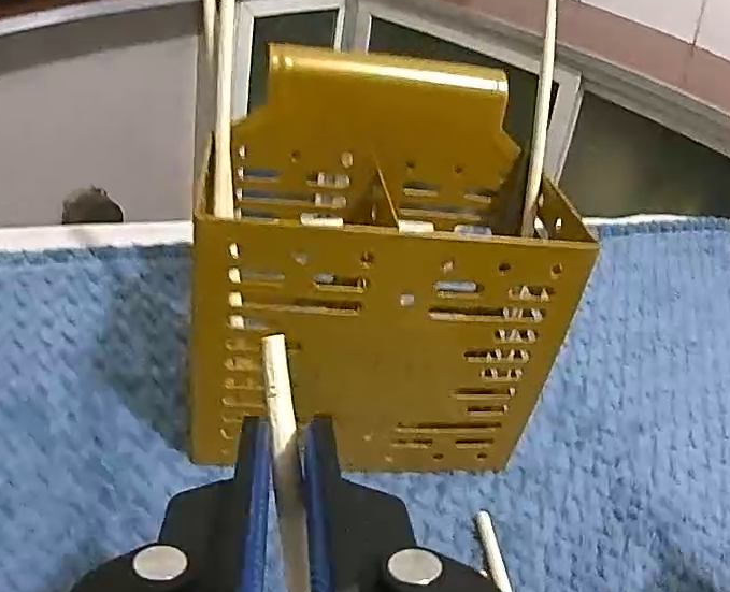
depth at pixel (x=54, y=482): 26.1 centimetres
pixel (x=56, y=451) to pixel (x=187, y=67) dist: 108.1 centimetres
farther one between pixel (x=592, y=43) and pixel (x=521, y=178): Pixel (x=592, y=43)
